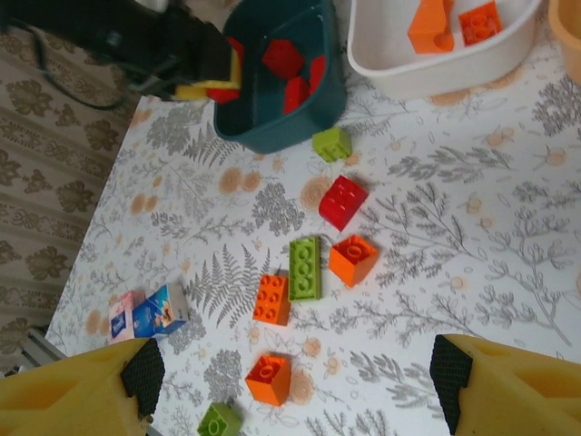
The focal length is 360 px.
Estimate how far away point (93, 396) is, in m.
0.06
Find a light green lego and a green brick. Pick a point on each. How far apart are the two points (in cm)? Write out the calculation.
Light green lego: pixel (331, 143), depth ~ 36.7 cm
Green brick: pixel (303, 250), depth ~ 37.0 cm
Gap across the image ~ 11.5 cm
Depth gap = 37.0 - 36.7 = 0.3 cm
Distance = sqrt(gap across the image**2 + depth gap**2) = sqrt(11.5**2 + 0.3**2) = 11.5 cm
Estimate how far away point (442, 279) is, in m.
0.29
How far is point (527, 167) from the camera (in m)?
0.28
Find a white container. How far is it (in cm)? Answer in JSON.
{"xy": [382, 54], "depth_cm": 39.9}
